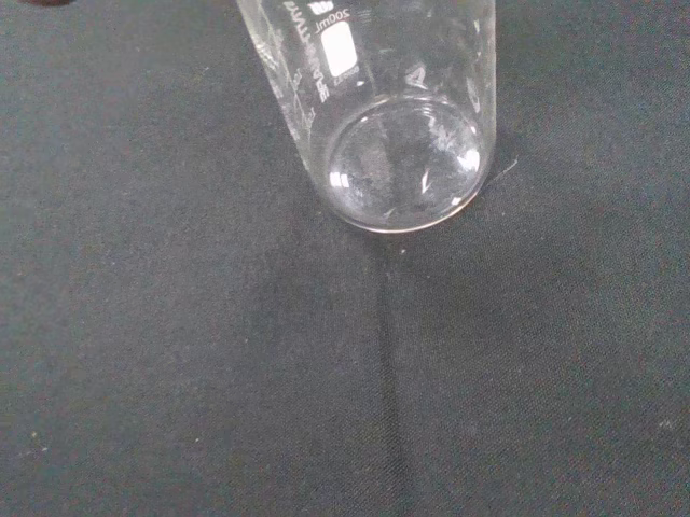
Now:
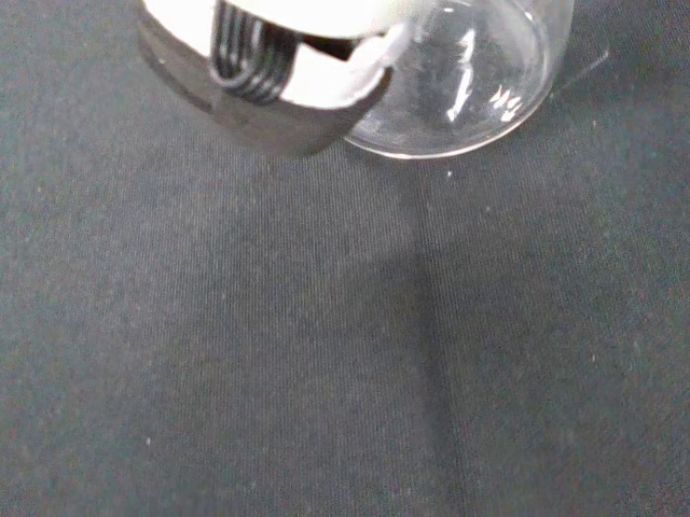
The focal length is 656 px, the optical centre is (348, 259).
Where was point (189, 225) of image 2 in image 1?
[221, 289]
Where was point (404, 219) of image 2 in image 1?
[371, 284]
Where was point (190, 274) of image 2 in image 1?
[222, 324]
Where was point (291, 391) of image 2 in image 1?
[292, 406]
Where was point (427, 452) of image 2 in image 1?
[382, 446]
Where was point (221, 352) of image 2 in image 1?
[245, 380]
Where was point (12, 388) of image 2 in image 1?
[102, 406]
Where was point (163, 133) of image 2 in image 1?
[201, 220]
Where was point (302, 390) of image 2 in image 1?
[300, 405]
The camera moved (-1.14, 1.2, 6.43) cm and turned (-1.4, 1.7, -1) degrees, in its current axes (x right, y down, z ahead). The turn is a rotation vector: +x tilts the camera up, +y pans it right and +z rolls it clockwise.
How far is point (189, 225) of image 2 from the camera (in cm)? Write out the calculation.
Match in image 1: (221, 289)
Lens distortion: small
Corrected for the turn = (221, 289) rotated by (1.4, -1.7, 1) degrees = (200, 271)
Parallax in y = 271 - 225 = 46 px
Pixels from centre = 271 - 259 = 12 px
Depth = (focal length · move down - pixels from centre · move ahead) / parallax = (656 · 1.2 - 12 · 6.43) / 46 = (787.2 - 77.16) / 46 = 710.04 / 46 = 15.4 cm
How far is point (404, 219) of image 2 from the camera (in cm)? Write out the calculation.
Match in image 1: (371, 284)
Lens distortion: small
Corrected for the turn = (371, 284) rotated by (1.4, -1.7, 1) degrees = (351, 268)
Parallax in x = 351 - 404 = -53 px
Pixels from centre = 351 - 348 = 3 px
Depth = (focal length · move right - pixels from centre · move ahead) / parallax = (656 · (-1.14) - 3 · 6.43) / (-53) = (-747.84 - 19.29) / (-53) = -767.13 / (-53) = 14.5 cm
